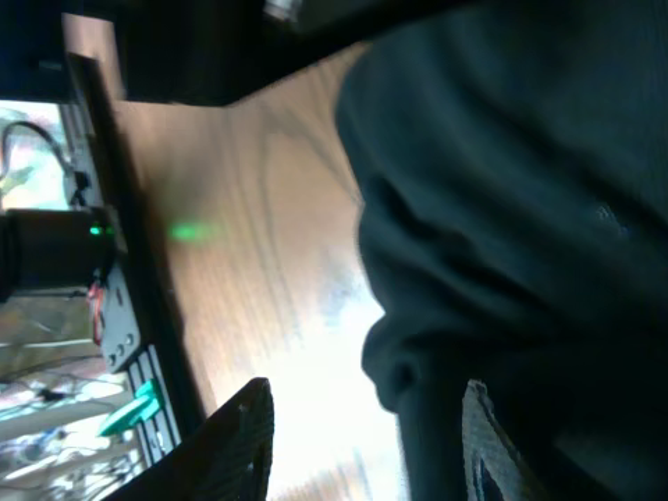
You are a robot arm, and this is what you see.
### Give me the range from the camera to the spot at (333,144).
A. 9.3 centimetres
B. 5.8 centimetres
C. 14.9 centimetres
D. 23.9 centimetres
D

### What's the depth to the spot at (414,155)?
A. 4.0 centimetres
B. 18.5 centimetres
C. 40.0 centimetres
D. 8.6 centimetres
B

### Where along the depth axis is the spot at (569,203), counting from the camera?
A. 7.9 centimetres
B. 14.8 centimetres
B

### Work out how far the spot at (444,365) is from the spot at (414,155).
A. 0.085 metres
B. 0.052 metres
A

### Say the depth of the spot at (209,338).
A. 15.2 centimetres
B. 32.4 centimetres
B

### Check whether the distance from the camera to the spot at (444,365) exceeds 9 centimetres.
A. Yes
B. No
A

